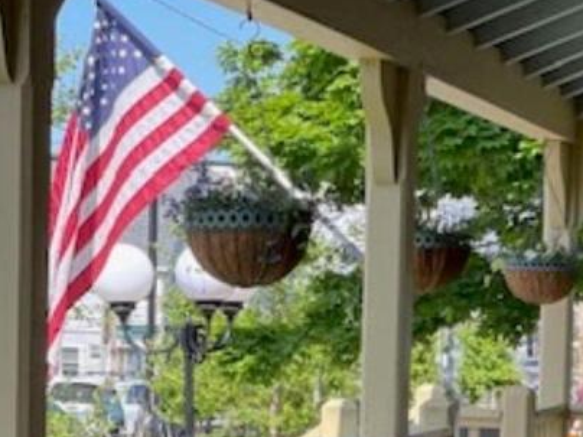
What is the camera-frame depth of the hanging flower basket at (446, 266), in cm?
775.0
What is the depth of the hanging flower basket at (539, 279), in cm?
943.8
